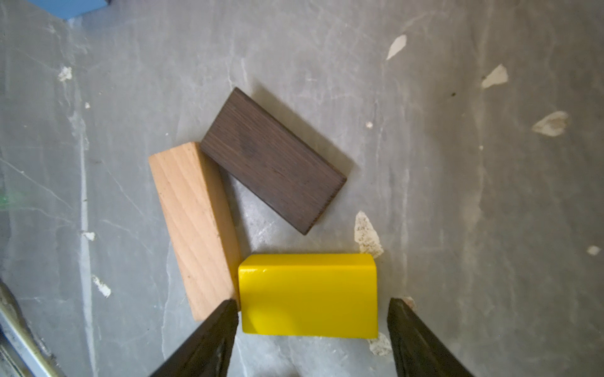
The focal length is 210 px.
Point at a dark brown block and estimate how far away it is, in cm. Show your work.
Pixel: (296, 182)
Edge pixels: (216, 117), (326, 207)
Apparent span = √((326 - 216)² + (207 - 117)²) = 142 px
True span ≈ 5.7 cm
Depth = focal length × true span / apparent span = 210 × 5.7 / 142 = 8.4 cm
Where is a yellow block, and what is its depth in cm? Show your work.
Pixel: (303, 293)
Edge pixels: (240, 296), (376, 295)
Apparent span = √((376 - 240)² + (296 - 295)²) = 136 px
True span ≈ 5.8 cm
Depth = focal length × true span / apparent span = 210 × 5.8 / 136 = 9.0 cm
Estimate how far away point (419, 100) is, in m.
0.092
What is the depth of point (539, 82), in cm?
8.7
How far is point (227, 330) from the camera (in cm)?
8.3
